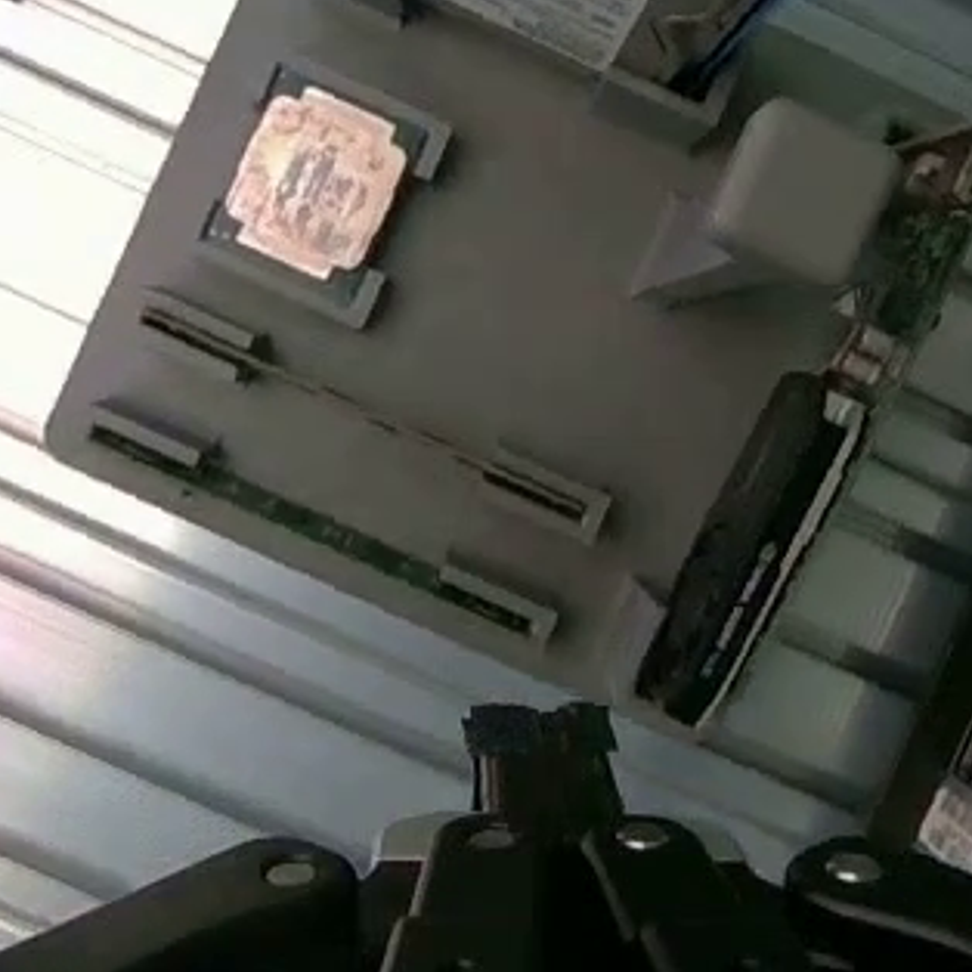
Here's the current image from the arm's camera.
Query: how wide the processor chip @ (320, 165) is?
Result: approx. 4.4 cm
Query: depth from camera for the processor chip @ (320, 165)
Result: approx. 34.8 cm
